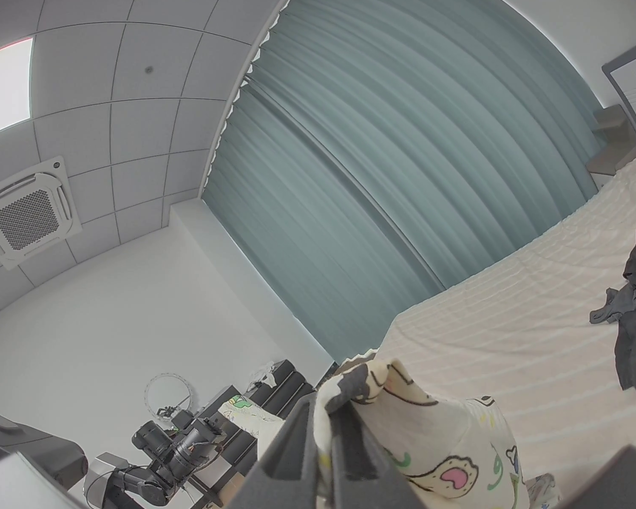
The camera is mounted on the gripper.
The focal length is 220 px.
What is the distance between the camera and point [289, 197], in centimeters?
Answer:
204 centimeters
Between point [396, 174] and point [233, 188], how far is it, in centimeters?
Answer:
181 centimeters
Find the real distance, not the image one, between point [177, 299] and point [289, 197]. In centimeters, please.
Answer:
176 centimeters
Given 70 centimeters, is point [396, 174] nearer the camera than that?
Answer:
Nope
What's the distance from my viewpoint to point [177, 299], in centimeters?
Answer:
231 centimeters
